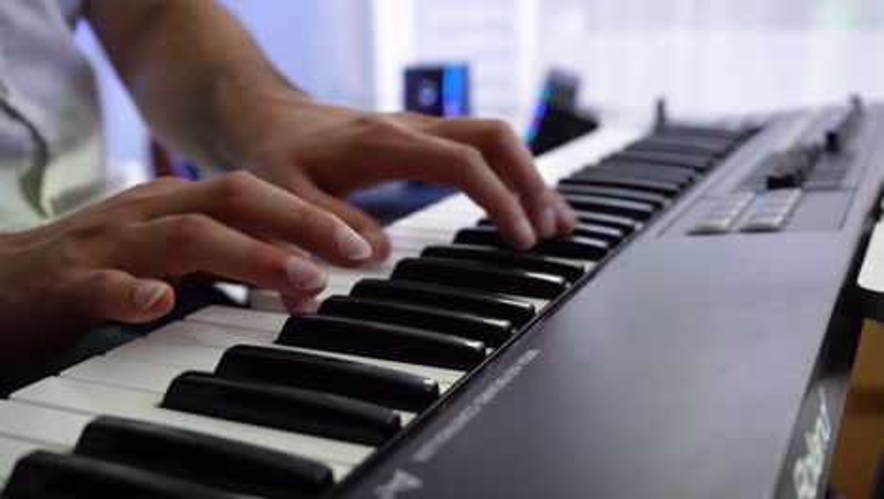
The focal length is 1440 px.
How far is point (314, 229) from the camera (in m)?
0.630
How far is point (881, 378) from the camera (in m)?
0.632
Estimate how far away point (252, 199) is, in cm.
62.6
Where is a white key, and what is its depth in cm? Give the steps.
Location: (184, 420)
Edges: (14, 394), (365, 454)
Size in the image = sqrt((365 - 14)^2 + (454 - 394)^2) = 356 px
Actual size: about 13.2 cm
Distance = focal length * actual size / size in the image = 1440 * 13.2 / 356 = 53.4 cm
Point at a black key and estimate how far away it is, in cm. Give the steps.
Location: (282, 409)
Edges: (169, 390), (401, 428)
Size in the image = sqrt((401 - 169)^2 + (428 - 390)^2) = 235 px
Actual size: about 8.4 cm
Distance = focal length * actual size / size in the image = 1440 * 8.4 / 235 = 51.5 cm
